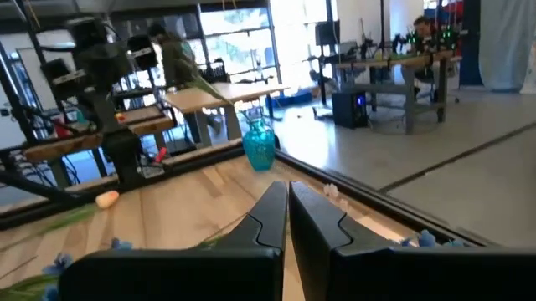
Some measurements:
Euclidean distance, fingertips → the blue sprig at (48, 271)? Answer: about 430mm
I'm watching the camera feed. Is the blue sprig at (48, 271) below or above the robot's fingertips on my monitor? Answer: below
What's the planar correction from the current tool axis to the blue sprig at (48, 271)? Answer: left 308mm and down 232mm
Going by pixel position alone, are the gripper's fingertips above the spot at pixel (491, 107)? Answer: no
